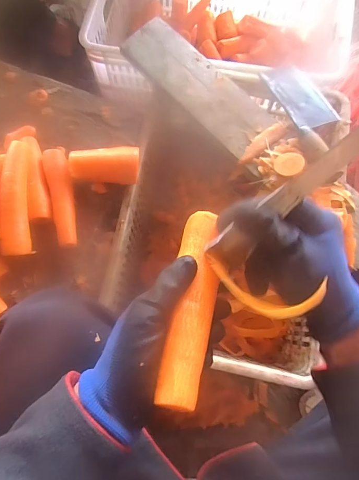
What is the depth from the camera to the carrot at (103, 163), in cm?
51.7
